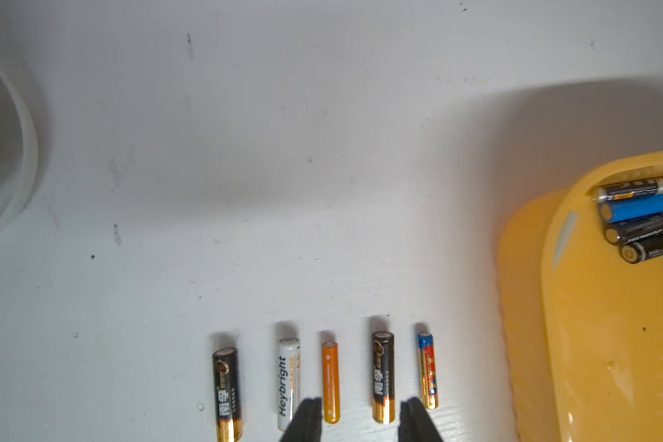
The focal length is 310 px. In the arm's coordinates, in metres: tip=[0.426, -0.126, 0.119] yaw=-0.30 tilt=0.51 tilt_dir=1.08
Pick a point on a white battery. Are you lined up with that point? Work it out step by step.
White battery: at (288, 346)
Spot straight below the gripper: (346, 323)
Error right in the image ~ -0.035 m
Error up in the image ~ -0.009 m
Image right, in the arm's axes = (cos(yaw), sin(yaw)) = (cos(-0.30), sin(-0.30)) = (0.955, -0.296)
Image up, in the arm's axes = (-sin(yaw), cos(yaw)) = (0.296, 0.955)
Move = error right * image right + error up * image up = -0.035 * (0.955, -0.296) + (-0.009) * (0.296, 0.955) = (-0.036, 0.002) m
Target = tip + move = (0.426, -0.126) + (-0.036, 0.002) = (0.390, -0.124) m
Length of the move = sqrt((-0.036)**2 + 0.002**2) = 0.036 m
Lined up (within 0.02 m)? 0.036 >= 0.02, so no
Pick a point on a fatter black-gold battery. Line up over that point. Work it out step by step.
Fatter black-gold battery: at (384, 340)
Spot straight below the gripper: (346, 323)
Error right in the image ~ 0.022 m
Error up in the image ~ -0.007 m
Image right, in the arm's axes = (cos(yaw), sin(yaw)) = (cos(-0.30), sin(-0.30)) = (0.955, -0.296)
Image up, in the arm's axes = (-sin(yaw), cos(yaw)) = (0.296, 0.955)
Move = error right * image right + error up * image up = 0.022 * (0.955, -0.296) + (-0.007) * (0.296, 0.955) = (0.019, -0.013) m
Target = tip + move = (0.426, -0.126) + (0.019, -0.013) = (0.445, -0.139) m
Length of the move = sqrt(0.019**2 + (-0.013)**2) = 0.023 m
Lined up before the move (within 0.02 m)? 0.023 >= 0.02, so no
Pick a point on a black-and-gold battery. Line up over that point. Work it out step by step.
Black-and-gold battery: at (226, 356)
Spot straight below the gripper: (346, 323)
Error right in the image ~ -0.070 m
Error up in the image ~ -0.012 m
Image right, in the arm's axes = (cos(yaw), sin(yaw)) = (cos(-0.30), sin(-0.30)) = (0.955, -0.296)
Image up, in the arm's axes = (-sin(yaw), cos(yaw)) = (0.296, 0.955)
Move = error right * image right + error up * image up = -0.070 * (0.955, -0.296) + (-0.012) * (0.296, 0.955) = (-0.070, 0.009) m
Target = tip + move = (0.426, -0.126) + (-0.070, 0.009) = (0.356, -0.117) m
Length of the move = sqrt((-0.070)**2 + 0.009**2) = 0.071 m
Lined up before the move (within 0.02 m)? 0.071 >= 0.02, so no
